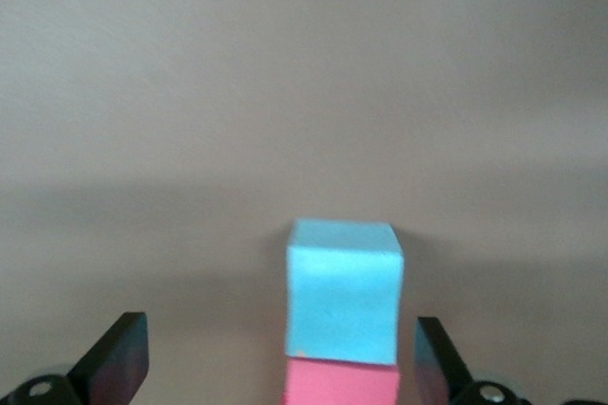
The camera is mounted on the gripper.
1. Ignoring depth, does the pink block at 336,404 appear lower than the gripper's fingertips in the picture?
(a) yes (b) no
a
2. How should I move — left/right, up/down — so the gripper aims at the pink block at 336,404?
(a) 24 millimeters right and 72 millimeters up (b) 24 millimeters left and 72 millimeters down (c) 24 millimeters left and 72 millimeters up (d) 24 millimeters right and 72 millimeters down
d
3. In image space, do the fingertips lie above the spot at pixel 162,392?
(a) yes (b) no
a
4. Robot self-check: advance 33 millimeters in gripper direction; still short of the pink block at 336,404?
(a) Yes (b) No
a
